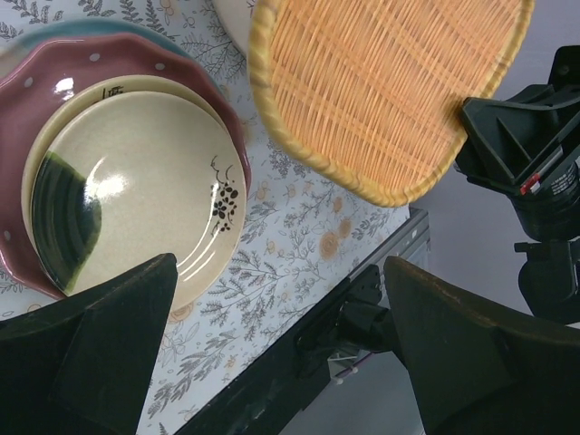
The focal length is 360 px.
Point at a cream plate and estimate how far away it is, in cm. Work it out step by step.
Pixel: (140, 180)
Opposite edges: (35, 182), (244, 212)
Size in the image = √((244 − 35)² + (212 − 182)²) = 211 px
Real size ≈ 14.8 cm
Depth = focal length × real size / size in the image = 360 × 14.8 / 211 = 25.3 cm
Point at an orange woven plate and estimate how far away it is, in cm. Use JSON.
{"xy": [361, 82], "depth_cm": 21.3}
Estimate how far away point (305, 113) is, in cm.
19.3
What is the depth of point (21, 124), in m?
0.208
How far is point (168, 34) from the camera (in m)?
0.286
